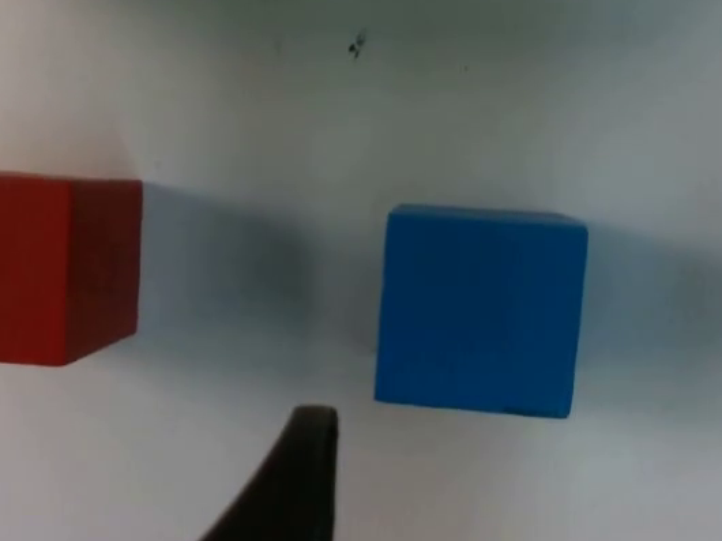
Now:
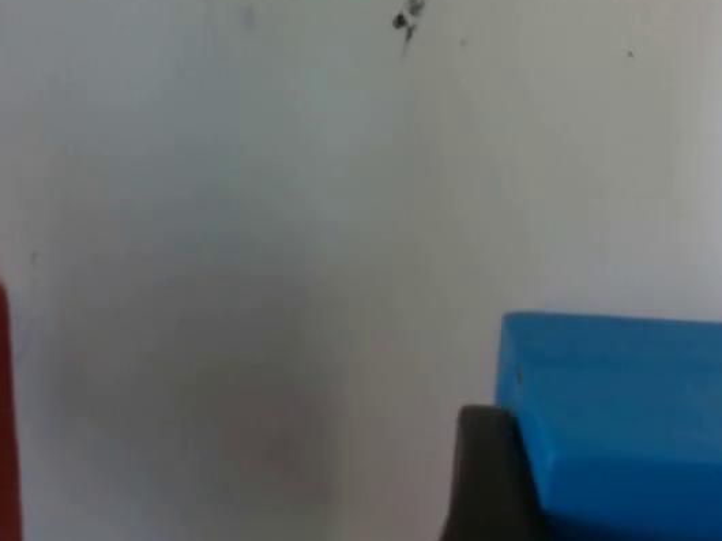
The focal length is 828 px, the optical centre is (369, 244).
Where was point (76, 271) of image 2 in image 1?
[180, 174]
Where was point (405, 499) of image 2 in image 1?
[348, 304]
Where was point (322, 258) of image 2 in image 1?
[308, 169]
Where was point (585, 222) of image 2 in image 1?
[444, 153]
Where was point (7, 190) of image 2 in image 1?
[147, 129]
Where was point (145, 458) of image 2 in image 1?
[208, 278]
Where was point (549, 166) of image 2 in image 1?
[426, 124]
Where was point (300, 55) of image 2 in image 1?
[302, 64]
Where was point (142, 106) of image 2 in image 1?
[220, 88]
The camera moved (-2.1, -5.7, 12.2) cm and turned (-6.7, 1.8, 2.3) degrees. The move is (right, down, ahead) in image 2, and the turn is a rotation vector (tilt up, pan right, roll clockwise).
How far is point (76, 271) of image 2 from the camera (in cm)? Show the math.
In image 1: (180, 174)
Lens distortion: small
With the camera's turn undone = (180, 174) rotated by (6.7, -1.8, -2.3) degrees = (144, 83)
Disparity in y = 83 − 271 = -188 px
Pixels from centre = 83 − 244 = -161 px
Depth = (focal length × move down − pixels from centre × move ahead) ÷ disparity = (828 × (-5.7) − (-161) × 12.2) ÷ (-188) = (-4719.6 − (-1964.2)) ÷ (-188) = -2755.4 ÷ (-188) = 14.7 cm
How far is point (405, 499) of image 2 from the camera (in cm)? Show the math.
In image 1: (348, 304)
Lens distortion: small
With the camera's turn undone = (348, 304) rotated by (6.7, -1.8, -2.3) degrees = (322, 208)
Disparity in y = 208 − 499 = -291 px
Pixels from centre = 208 − 244 = -36 px
Depth = (focal length × move down − pixels from centre × move ahead) ÷ disparity = (828 × (-5.7) − (-36) × 12.2) ÷ (-291) = (-4719.6 − (-439.2)) ÷ (-291) = -4280.4 ÷ (-291) = 14.7 cm
